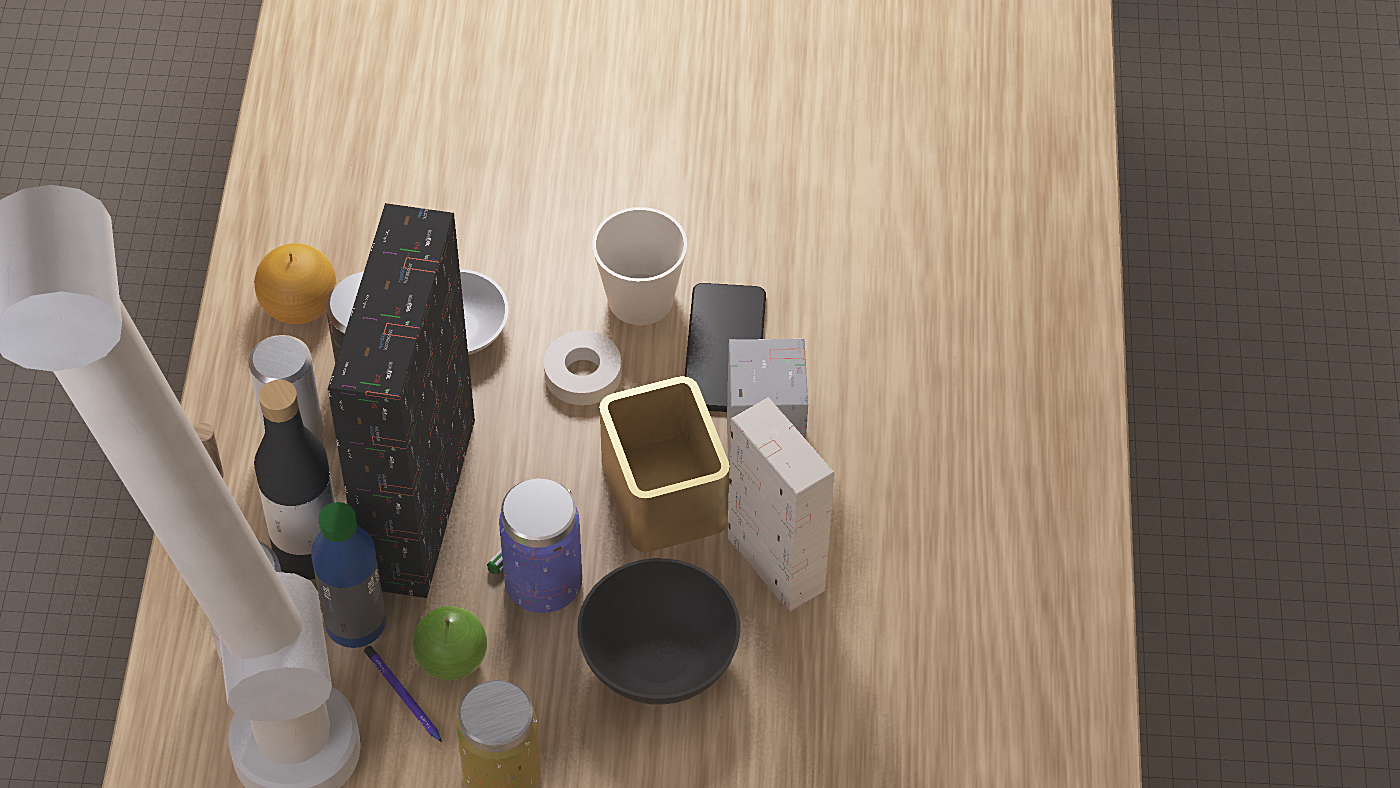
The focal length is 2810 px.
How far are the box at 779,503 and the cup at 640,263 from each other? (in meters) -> Roughly 0.39 m
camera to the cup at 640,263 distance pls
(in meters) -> Roughly 2.60 m
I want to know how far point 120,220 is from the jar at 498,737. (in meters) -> Roughly 1.46 m
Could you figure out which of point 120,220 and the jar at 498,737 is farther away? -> Point 120,220
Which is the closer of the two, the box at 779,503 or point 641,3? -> The box at 779,503
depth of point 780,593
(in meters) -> Roughly 2.39 m
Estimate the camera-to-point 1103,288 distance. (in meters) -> Roughly 2.61 m
